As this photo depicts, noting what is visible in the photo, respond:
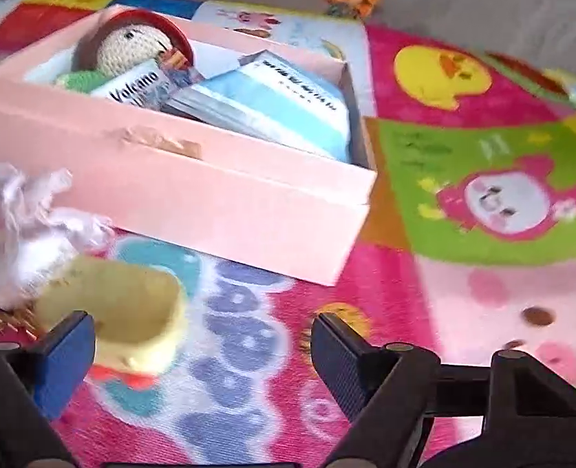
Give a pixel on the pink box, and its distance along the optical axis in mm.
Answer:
(180,190), 235 mm

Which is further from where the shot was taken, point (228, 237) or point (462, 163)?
point (462, 163)

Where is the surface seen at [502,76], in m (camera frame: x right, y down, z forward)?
(0.256, -0.176, 0.542)

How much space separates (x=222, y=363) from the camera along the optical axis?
20.5 cm

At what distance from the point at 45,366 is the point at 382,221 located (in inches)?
10.63

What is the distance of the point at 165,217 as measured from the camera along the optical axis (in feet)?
0.802

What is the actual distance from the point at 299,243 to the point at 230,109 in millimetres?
74

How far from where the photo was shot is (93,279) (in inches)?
6.83

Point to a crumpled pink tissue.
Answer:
(1, 224)

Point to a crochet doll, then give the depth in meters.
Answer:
(135,42), 0.312 meters

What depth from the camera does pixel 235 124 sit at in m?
0.247

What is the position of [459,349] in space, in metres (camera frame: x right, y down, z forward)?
(0.091, 0.060, 0.254)

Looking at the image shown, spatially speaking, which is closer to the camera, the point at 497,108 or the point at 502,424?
the point at 502,424

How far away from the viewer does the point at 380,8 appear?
1.467 m

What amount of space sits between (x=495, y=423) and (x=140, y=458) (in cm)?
12.8

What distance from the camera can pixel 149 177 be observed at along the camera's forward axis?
232mm

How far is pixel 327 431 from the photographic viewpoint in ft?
0.631

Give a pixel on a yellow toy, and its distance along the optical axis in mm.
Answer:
(125,314), 169 mm

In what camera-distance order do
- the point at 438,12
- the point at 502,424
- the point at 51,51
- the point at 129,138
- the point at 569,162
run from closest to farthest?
the point at 502,424, the point at 129,138, the point at 51,51, the point at 569,162, the point at 438,12

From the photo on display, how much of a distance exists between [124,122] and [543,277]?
27.0 centimetres

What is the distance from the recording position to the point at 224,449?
0.172 metres
